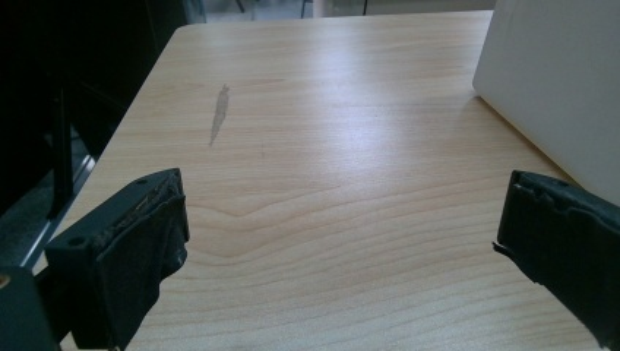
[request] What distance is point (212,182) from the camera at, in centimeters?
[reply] ~18.4 centimeters
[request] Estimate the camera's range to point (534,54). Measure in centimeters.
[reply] ~20.1 centimeters
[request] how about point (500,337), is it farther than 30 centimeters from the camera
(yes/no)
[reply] No
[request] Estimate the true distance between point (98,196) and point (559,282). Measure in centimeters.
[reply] ~20.2 centimeters
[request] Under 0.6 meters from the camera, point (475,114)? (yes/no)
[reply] Yes
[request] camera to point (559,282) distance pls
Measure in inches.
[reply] ~2.9 inches
